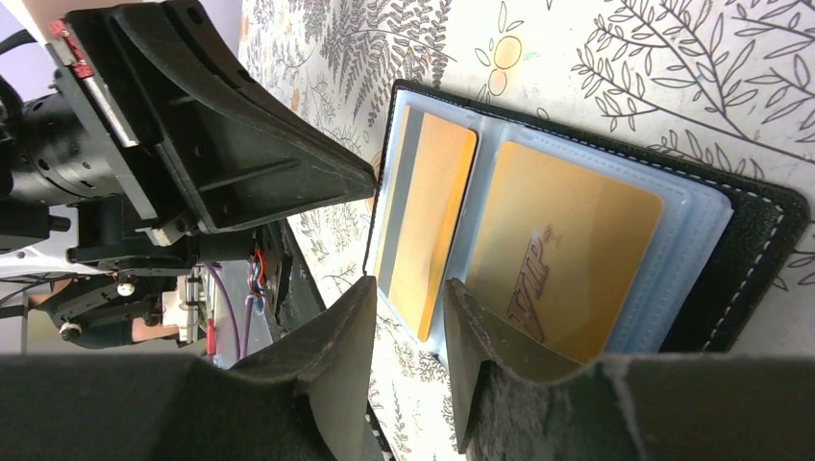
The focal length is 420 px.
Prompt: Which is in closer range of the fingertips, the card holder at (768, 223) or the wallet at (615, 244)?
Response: the wallet

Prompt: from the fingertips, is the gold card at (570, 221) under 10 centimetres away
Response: yes

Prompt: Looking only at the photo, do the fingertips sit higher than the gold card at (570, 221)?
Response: no

